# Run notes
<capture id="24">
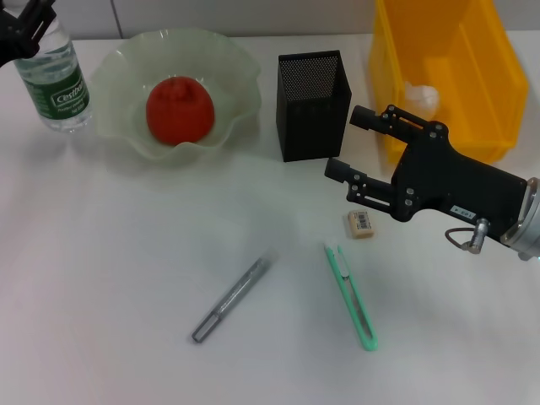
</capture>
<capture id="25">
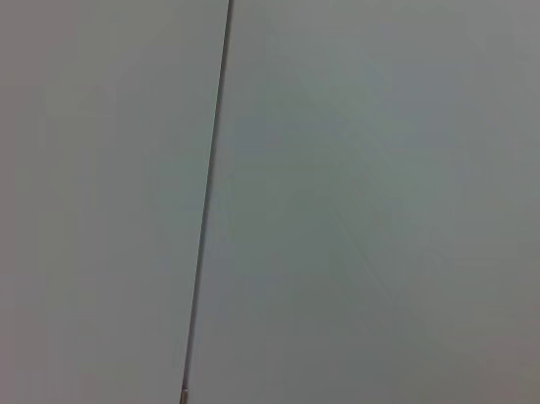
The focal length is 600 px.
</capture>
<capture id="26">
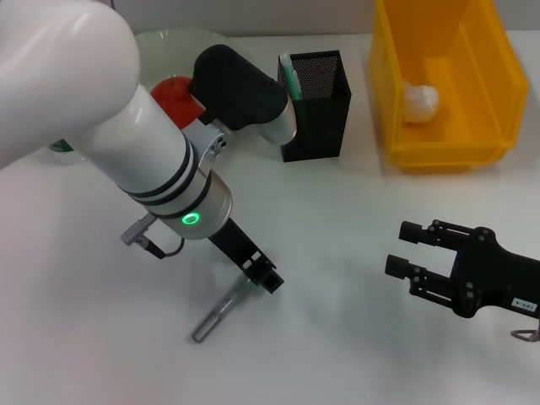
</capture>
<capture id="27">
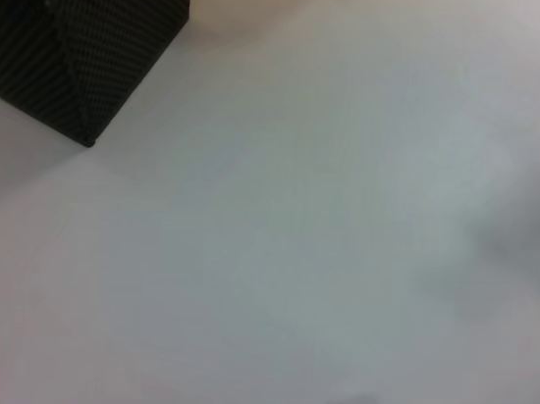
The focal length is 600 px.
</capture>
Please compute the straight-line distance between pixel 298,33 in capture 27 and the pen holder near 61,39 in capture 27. 120 mm
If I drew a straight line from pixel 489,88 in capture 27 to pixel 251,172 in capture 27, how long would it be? 113 mm
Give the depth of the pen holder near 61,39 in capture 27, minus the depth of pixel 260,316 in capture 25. -216 mm
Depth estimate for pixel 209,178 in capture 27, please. 228 mm
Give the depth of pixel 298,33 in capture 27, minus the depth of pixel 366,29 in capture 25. -167 mm
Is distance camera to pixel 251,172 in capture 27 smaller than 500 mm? Yep
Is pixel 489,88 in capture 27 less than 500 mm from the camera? Yep
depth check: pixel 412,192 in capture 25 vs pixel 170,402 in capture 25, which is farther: Pixel 412,192 in capture 25
